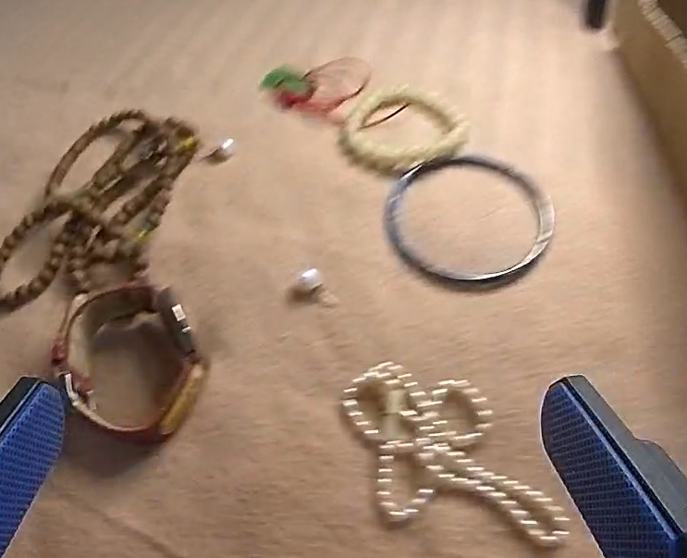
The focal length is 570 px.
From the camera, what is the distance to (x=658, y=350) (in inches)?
7.75

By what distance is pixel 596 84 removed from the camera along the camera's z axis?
290mm

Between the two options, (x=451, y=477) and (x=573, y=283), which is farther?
(x=573, y=283)

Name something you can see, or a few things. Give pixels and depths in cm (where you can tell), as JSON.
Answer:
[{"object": "white pearl necklace", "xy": [435, 443]}, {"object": "dark bangle", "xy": [468, 221]}, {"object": "red-strapped watch", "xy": [140, 351], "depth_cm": 20.7}, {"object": "cream bead bracelet", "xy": [408, 133]}]

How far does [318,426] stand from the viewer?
0.190 metres

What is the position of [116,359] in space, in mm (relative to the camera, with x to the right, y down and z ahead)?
(-86, 32, 205)

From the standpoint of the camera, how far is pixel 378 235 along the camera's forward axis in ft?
0.765

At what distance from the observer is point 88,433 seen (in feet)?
0.618

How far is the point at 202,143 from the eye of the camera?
270mm

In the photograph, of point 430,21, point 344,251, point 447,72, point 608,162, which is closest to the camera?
point 344,251

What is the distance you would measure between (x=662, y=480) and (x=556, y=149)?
0.214 m

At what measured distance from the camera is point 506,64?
0.992 feet

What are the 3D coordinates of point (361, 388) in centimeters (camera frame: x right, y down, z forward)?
(0.6, 3.8, 19.7)

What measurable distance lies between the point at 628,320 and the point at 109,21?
0.371 m

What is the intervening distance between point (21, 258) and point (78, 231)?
0.104 ft

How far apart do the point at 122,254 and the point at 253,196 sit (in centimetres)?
6.3

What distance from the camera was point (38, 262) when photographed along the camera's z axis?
232 mm

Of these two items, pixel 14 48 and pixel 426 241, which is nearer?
pixel 426 241
